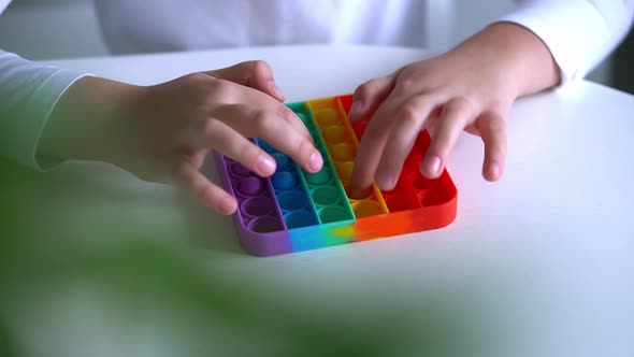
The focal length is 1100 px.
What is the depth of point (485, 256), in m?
0.581
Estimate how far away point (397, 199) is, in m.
0.611
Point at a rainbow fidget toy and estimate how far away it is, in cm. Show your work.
Position in the image: (323, 190)
Opposite edges: (229, 190), (455, 188)
Size in the image = √((455 − 229)² + (190 − 188)²) = 226 px
Physical size ≈ 12.5 cm
Depth = focal length × physical size / size in the image = 1100 × 12.5 / 226 = 60.8 cm
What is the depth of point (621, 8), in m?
0.778
